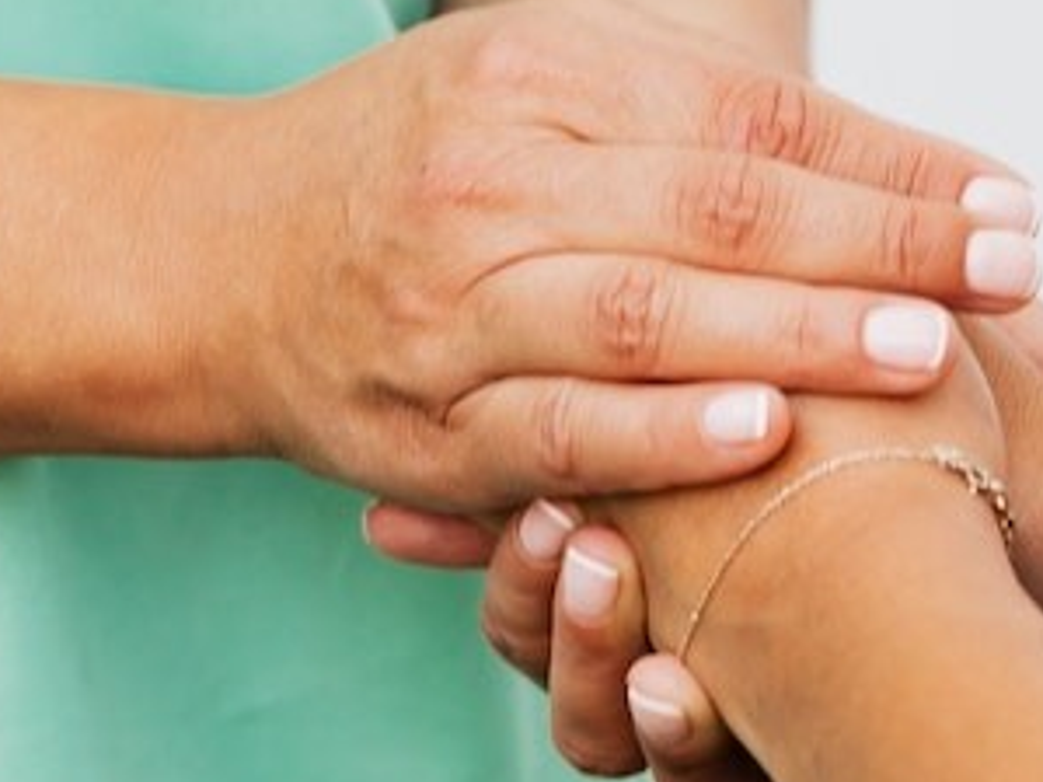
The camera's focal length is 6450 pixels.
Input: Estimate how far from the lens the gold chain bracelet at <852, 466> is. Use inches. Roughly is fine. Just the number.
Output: 47
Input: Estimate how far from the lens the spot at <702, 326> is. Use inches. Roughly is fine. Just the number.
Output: 47
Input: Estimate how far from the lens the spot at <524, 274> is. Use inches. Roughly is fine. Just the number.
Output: 48
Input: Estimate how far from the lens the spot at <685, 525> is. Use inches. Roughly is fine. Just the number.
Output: 47
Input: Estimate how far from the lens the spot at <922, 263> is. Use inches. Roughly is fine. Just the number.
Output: 48
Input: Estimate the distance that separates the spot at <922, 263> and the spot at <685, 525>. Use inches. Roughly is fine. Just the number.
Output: 3
